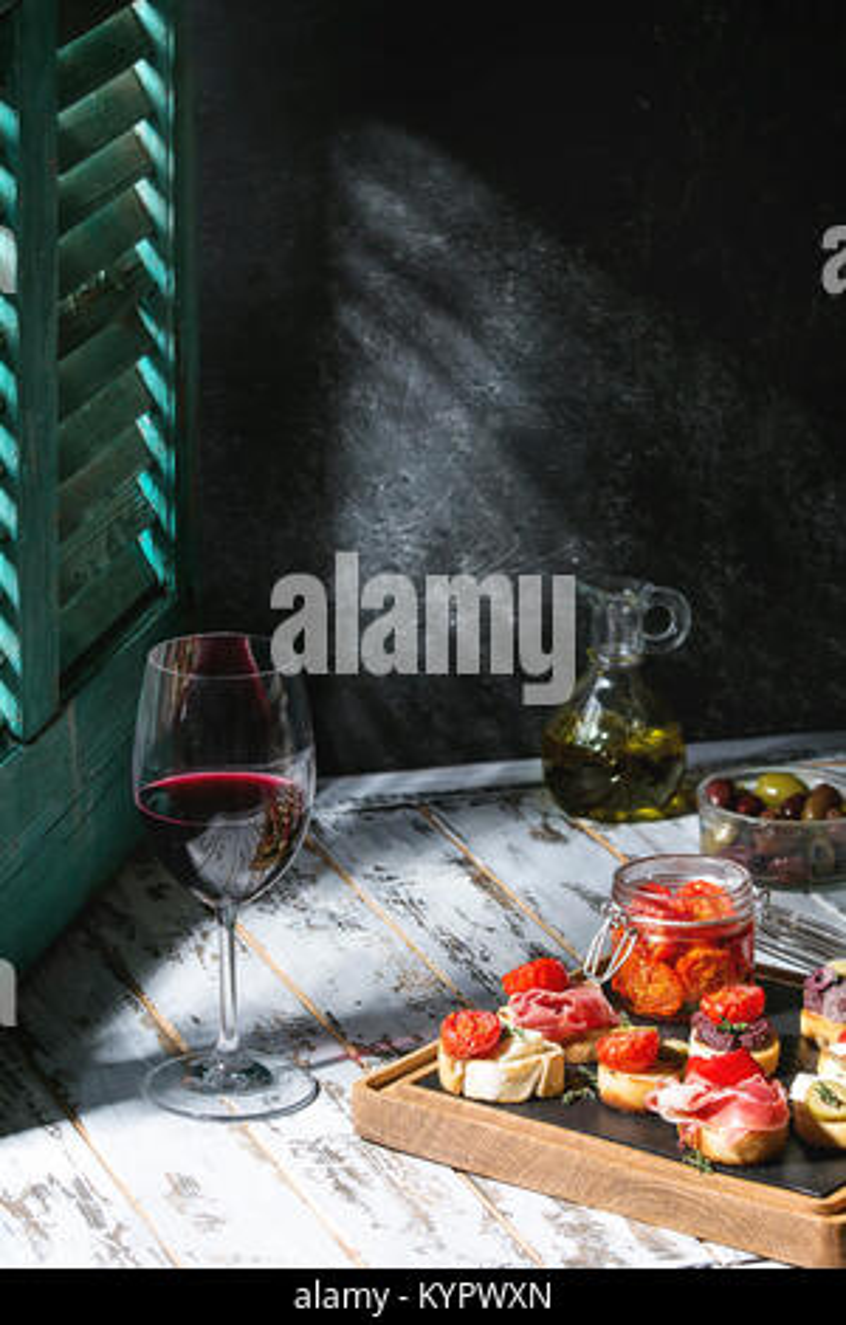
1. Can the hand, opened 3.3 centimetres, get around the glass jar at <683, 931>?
No.
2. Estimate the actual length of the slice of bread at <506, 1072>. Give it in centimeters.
5 centimetres.
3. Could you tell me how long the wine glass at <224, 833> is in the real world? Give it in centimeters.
21 centimetres.
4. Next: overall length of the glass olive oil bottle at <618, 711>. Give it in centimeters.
14 centimetres.
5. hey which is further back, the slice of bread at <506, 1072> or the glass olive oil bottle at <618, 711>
The glass olive oil bottle.
